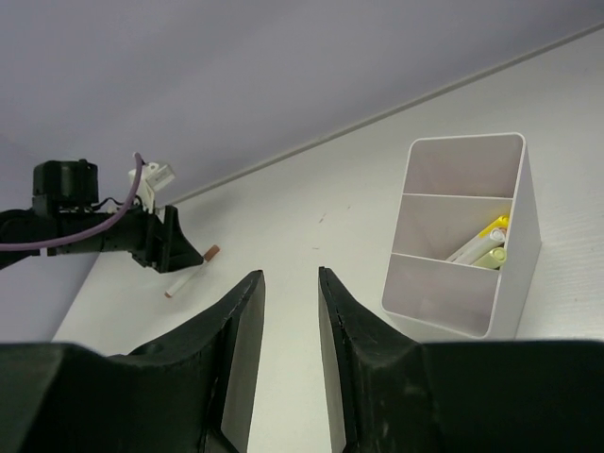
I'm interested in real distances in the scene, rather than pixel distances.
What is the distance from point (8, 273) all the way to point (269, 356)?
0.642 metres

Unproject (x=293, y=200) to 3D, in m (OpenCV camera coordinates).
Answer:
(-0.018, -0.047, 0.616)

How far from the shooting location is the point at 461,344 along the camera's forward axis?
1.33 inches

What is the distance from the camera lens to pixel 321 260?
501mm

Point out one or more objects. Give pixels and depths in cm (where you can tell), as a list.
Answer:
- pen (192, 273)
- tray (462, 226): 32.5 cm

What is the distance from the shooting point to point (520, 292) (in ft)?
1.026

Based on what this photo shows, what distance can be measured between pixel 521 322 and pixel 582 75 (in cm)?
33.5

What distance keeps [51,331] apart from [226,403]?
911mm

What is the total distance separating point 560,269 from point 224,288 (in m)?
0.431

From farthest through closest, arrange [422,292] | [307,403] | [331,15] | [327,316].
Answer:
[331,15] → [307,403] → [422,292] → [327,316]

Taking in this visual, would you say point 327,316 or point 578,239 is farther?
point 578,239

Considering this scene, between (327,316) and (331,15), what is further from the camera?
(331,15)

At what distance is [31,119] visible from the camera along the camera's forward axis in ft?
2.561

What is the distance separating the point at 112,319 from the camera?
693mm

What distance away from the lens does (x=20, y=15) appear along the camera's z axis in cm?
60.8

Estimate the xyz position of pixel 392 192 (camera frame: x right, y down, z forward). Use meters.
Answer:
(0.120, -0.049, 0.506)

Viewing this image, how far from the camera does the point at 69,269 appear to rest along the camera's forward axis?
857 millimetres

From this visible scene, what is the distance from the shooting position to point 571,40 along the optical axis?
1.687 feet
